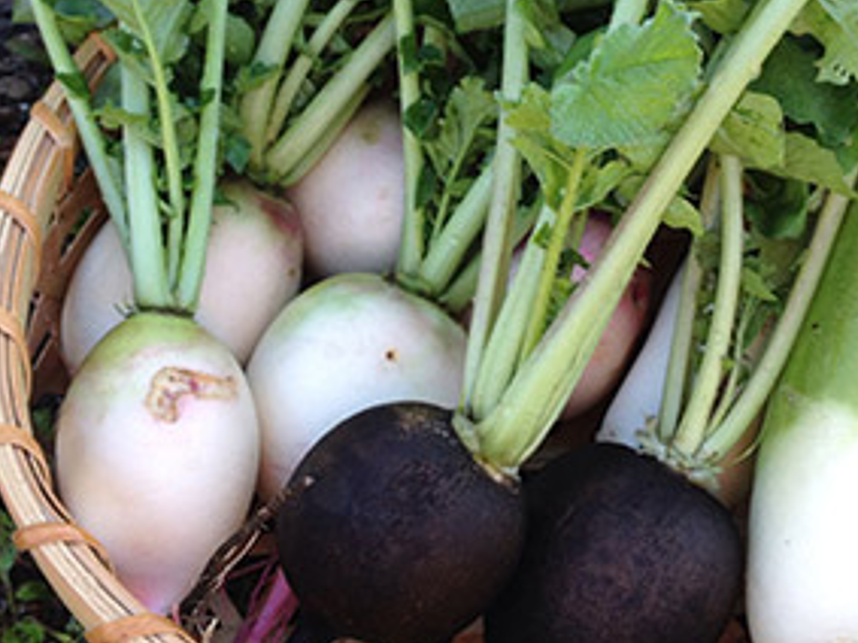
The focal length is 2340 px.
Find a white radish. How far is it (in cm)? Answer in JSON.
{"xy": [159, 453], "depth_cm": 78.2}
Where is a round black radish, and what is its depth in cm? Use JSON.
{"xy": [610, 592], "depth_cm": 77.3}
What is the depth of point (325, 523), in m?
0.761
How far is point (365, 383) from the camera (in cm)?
82.1
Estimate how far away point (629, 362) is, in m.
0.895
